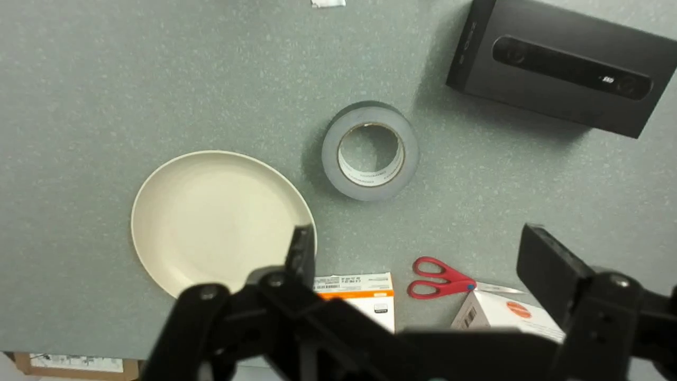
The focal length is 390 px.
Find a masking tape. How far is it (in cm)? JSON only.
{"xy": [363, 186], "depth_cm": 47.6}
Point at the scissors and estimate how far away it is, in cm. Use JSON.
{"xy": [459, 283], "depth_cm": 56.6}
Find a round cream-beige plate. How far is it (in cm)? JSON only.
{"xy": [219, 209], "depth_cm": 54.0}
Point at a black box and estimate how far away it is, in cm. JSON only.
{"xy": [572, 66], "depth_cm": 38.7}
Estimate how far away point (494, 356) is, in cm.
8.8
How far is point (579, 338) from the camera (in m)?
0.084
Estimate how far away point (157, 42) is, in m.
0.467
